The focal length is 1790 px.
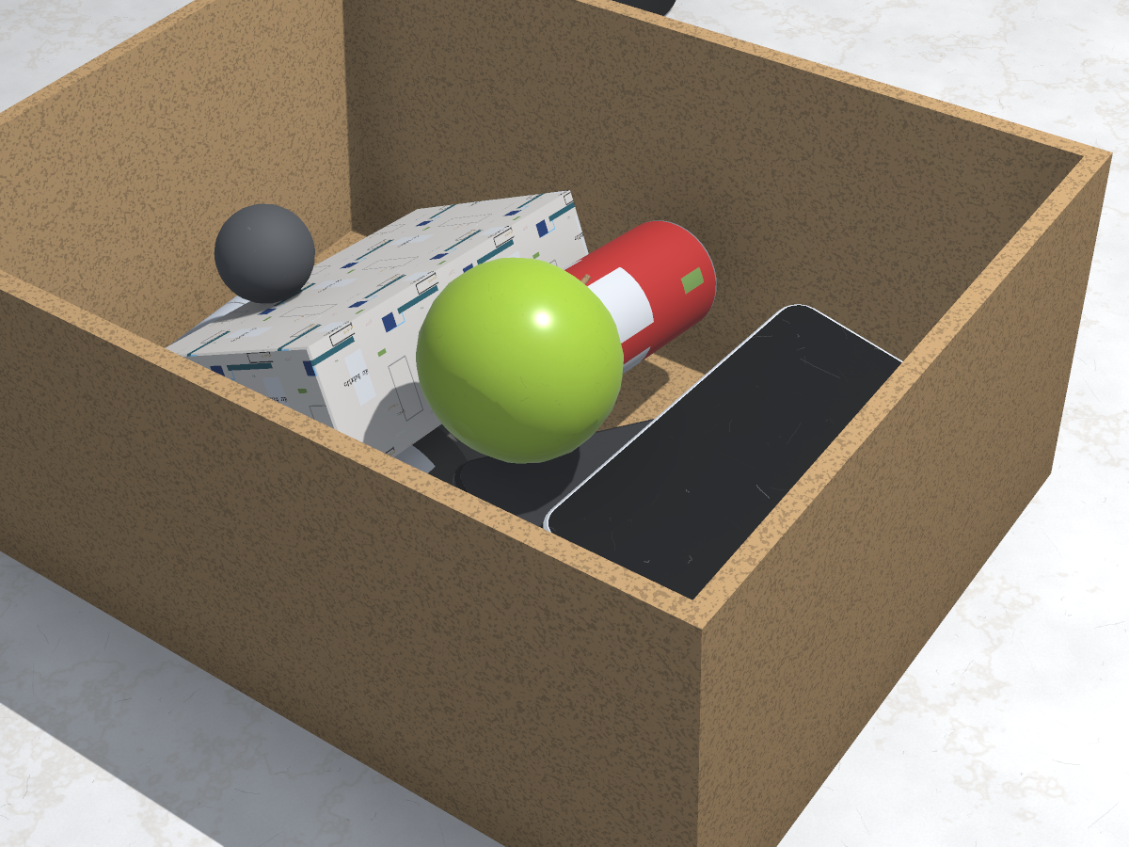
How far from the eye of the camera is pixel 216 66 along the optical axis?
83.6 centimetres

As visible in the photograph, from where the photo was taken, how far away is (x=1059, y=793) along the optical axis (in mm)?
676

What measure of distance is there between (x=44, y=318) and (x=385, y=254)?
19.2cm

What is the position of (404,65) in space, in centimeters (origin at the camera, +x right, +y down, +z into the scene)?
(-8.1, -18.0, 90.0)

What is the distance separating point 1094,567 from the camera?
763mm

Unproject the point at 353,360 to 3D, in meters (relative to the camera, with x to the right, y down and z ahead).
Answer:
(-0.084, -0.025, 0.708)

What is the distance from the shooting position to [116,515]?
70.5 cm

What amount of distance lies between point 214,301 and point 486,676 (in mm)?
359

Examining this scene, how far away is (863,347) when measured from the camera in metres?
0.730

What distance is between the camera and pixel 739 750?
0.586m

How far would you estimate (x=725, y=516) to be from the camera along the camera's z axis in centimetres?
67.8

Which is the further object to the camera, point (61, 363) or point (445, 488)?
point (61, 363)

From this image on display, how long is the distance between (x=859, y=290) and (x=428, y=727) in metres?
0.293

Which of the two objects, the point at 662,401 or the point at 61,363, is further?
the point at 662,401

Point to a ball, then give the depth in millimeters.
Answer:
(264, 253), 749 millimeters

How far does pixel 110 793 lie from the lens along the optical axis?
0.692 metres

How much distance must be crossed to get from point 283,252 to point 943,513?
11.47 inches

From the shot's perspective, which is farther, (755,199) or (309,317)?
(755,199)
